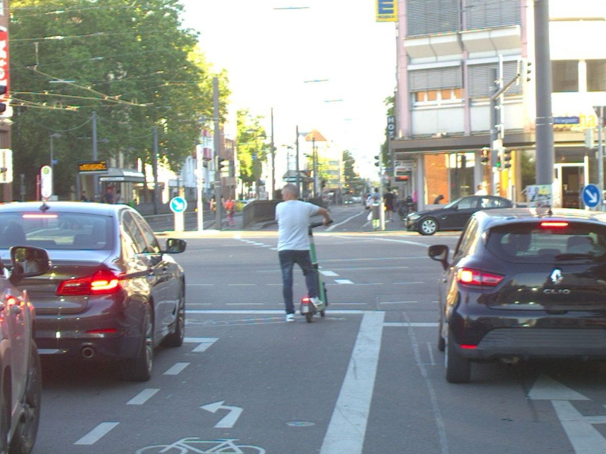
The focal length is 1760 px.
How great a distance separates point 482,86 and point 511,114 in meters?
5.00

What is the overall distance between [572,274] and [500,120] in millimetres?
57178

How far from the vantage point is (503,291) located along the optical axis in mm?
13955

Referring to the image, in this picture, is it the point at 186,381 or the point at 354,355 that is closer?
the point at 186,381

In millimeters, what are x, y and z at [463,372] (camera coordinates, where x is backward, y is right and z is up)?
(-14221, 1303, -1176)

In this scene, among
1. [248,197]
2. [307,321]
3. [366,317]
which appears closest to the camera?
[307,321]

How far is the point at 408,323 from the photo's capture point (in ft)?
67.6

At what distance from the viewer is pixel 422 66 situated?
73.3 metres

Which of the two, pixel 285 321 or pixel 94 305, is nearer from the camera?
pixel 94 305

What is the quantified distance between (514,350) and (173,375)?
10.4 ft

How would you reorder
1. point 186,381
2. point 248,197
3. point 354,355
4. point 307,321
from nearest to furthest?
point 186,381
point 354,355
point 307,321
point 248,197

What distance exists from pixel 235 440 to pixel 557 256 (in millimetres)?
3619

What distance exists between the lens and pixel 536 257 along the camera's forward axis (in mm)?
14202

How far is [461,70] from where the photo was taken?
71.8 metres

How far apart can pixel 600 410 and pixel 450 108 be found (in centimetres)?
5997

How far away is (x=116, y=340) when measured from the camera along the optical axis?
13577 mm

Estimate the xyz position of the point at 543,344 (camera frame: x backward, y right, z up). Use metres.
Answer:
(-13.80, 1.90, -0.92)

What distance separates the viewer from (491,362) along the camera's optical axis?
13.9 metres

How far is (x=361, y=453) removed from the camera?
1087 cm

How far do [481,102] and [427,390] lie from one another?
57.5 meters

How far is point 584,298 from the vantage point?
45.3 ft

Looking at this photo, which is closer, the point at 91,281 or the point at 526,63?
the point at 91,281

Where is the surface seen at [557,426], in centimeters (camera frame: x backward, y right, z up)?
(-1207, 175, -137)
